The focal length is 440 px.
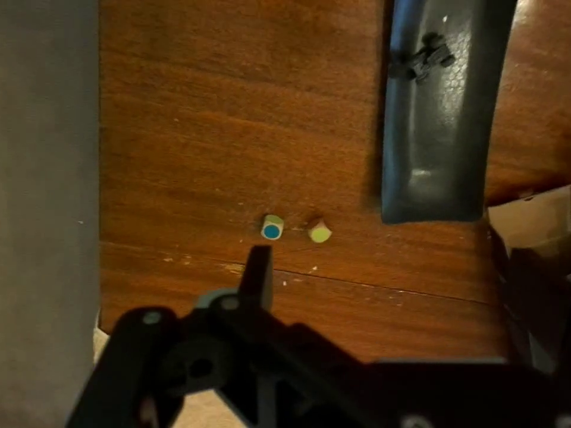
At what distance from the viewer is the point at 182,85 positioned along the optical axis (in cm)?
39.9

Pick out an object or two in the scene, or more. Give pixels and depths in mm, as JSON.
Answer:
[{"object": "black tray", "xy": [438, 142], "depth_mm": 409}, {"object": "blue-dotted cube", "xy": [273, 227], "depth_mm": 448}]

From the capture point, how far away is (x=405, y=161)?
0.411 metres

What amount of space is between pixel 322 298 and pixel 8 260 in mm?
1212

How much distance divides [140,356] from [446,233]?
0.427m

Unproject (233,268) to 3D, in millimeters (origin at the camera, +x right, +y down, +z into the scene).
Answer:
(-58, 61, 492)

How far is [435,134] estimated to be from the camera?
0.405 metres

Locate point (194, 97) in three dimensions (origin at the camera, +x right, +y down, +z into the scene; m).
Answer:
(-0.082, -0.106, 0.404)

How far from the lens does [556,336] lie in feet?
0.410

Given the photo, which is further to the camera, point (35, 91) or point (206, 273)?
point (35, 91)

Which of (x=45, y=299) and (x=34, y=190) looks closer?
(x=34, y=190)

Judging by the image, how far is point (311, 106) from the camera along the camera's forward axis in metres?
0.406

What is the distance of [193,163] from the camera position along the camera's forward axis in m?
0.434

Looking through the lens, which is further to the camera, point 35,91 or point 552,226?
point 35,91

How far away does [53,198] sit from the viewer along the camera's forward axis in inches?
49.24

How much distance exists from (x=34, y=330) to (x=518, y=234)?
4.997 ft

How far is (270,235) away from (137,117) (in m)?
0.170

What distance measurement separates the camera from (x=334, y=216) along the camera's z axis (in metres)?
0.460
